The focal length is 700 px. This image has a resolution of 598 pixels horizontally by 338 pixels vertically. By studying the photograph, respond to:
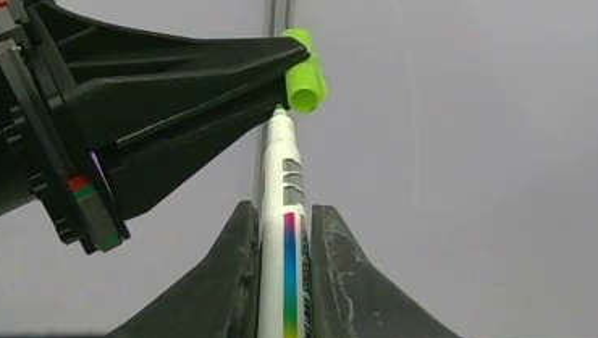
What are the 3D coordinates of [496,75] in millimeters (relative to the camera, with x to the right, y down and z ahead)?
(228, -109, 805)

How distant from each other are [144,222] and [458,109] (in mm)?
404

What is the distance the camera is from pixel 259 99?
241 mm

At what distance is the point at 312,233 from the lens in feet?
0.402

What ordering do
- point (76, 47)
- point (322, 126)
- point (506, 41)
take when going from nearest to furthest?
point (76, 47)
point (506, 41)
point (322, 126)

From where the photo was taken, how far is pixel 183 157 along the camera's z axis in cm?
23.6

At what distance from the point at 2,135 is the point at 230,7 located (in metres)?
0.705

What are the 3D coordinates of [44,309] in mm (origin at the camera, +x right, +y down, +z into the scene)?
(-277, 152, 765)

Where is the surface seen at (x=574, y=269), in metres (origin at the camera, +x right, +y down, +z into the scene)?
(0.308, 0.111, 0.789)

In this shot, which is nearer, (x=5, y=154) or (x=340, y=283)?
(x=340, y=283)

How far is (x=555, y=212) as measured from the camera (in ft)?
2.596

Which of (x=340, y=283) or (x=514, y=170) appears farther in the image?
(x=514, y=170)

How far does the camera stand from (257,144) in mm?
995

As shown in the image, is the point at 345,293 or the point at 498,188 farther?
the point at 498,188

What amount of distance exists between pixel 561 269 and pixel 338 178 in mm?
311

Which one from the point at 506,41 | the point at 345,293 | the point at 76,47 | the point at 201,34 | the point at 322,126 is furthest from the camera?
the point at 322,126

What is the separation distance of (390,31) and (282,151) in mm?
736

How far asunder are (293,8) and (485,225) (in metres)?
0.390

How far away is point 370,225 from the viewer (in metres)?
0.945

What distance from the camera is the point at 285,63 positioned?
9.34 inches

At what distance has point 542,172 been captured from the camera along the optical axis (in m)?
0.792

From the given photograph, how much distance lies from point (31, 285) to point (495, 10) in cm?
59.4

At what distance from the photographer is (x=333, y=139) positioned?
37.75 inches
